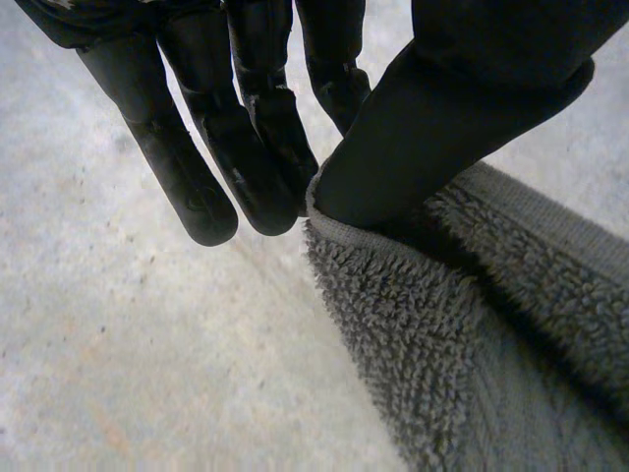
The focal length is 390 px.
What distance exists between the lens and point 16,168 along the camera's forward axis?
0.758m

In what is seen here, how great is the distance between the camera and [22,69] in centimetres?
85.2

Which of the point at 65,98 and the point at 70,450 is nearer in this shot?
the point at 70,450

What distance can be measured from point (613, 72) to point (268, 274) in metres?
0.968

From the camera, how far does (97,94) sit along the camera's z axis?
842mm

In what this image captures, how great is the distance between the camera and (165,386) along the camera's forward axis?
62.3 cm

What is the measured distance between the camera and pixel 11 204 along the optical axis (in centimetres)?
73.0

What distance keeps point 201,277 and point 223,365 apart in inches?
6.29

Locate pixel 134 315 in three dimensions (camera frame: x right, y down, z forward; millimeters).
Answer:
(-313, 131, 664)

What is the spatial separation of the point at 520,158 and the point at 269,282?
60.3cm

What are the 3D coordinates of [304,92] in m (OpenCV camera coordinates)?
(-0.025, -0.332, 0.872)

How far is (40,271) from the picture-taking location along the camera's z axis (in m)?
0.684

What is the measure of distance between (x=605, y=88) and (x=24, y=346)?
1.328 meters

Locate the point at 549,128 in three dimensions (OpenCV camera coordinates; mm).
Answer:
(531, -251, 866)

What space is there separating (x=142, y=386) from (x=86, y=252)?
0.269 meters

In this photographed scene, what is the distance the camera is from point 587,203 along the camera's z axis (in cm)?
80.6

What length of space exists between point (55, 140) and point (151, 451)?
636 mm

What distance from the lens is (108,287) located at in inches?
26.78

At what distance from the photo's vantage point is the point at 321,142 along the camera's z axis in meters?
0.828
